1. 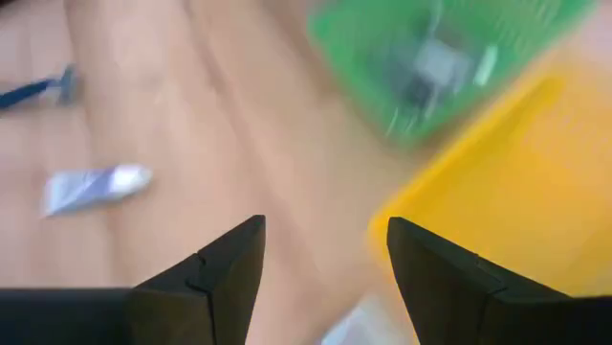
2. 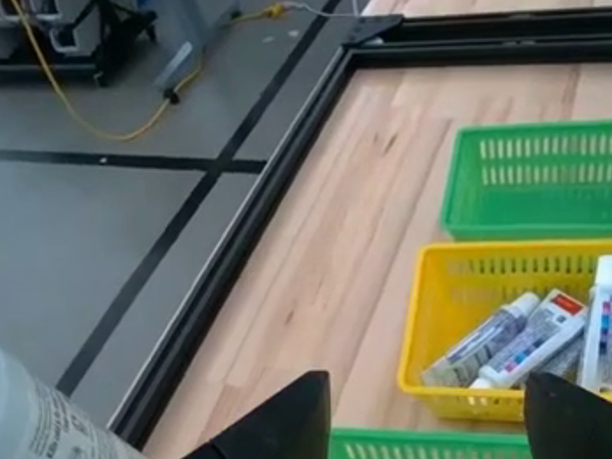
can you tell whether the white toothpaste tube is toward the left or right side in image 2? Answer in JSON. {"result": "right"}
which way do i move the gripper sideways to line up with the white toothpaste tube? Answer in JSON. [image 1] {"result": "left"}
